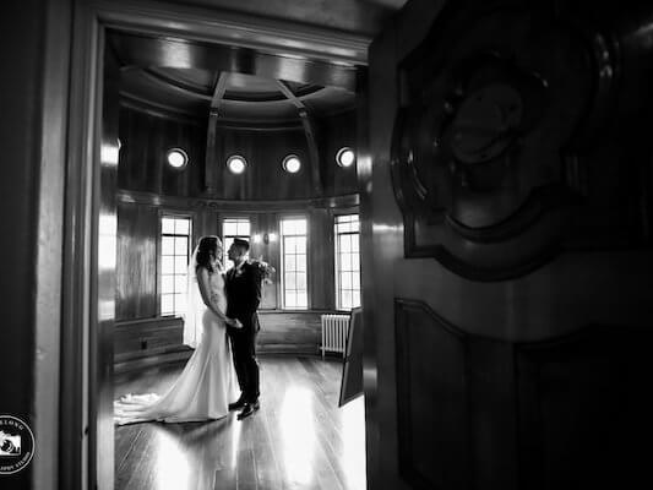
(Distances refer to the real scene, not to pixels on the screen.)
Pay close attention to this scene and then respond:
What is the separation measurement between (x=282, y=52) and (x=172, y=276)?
227 inches

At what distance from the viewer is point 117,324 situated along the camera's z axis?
5.48 m

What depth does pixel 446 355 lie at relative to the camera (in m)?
0.87

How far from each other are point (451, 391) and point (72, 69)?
1336mm

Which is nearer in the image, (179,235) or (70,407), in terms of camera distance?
(70,407)

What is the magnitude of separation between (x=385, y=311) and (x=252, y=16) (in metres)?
1.04

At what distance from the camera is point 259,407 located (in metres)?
3.82

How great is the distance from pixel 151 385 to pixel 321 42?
4906mm

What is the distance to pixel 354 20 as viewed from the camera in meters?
1.24

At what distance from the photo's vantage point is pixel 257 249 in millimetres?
6745

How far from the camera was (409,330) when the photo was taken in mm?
1014

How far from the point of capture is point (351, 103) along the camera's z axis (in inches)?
244

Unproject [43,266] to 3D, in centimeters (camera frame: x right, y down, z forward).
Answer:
(-76, 6, 101)

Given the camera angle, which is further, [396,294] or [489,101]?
[396,294]

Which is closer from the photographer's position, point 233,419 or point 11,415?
point 11,415

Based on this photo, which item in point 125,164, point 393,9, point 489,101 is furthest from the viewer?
point 125,164

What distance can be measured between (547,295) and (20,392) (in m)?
1.25

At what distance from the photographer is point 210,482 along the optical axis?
2.40 meters

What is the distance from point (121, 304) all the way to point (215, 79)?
3.61 meters

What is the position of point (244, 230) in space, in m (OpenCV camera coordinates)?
(-1.48, -0.25, 6.82)

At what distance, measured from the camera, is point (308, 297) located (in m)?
6.68

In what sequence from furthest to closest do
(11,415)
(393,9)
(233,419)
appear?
(233,419) > (393,9) > (11,415)

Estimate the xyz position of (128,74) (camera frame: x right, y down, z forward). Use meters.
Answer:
(-2.74, -2.36, 5.22)
